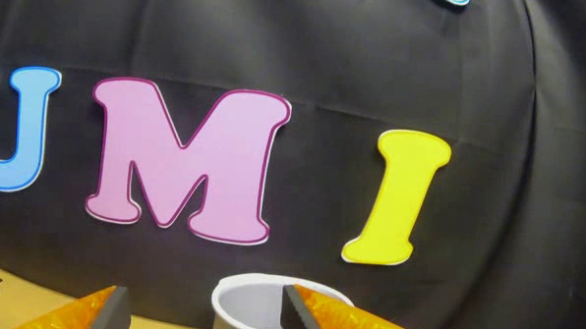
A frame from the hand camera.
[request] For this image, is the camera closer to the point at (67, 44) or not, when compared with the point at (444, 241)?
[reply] Yep.
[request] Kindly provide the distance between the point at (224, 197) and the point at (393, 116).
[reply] 362 millimetres.
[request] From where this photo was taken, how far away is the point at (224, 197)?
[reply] 558 millimetres.
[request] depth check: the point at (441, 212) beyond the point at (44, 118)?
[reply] Yep.
